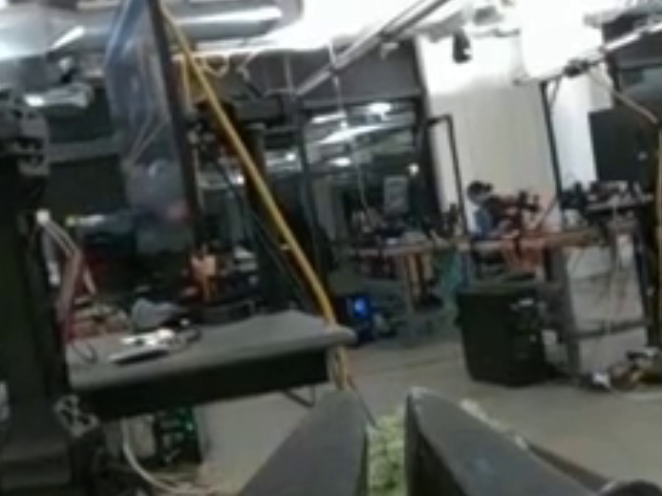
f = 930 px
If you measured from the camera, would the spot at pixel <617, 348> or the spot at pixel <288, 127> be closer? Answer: spot at pixel <617, 348>
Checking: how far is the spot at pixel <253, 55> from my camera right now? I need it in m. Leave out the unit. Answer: 5.36
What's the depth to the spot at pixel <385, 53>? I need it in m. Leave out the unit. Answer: 5.51
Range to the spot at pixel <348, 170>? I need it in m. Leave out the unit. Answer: 5.48
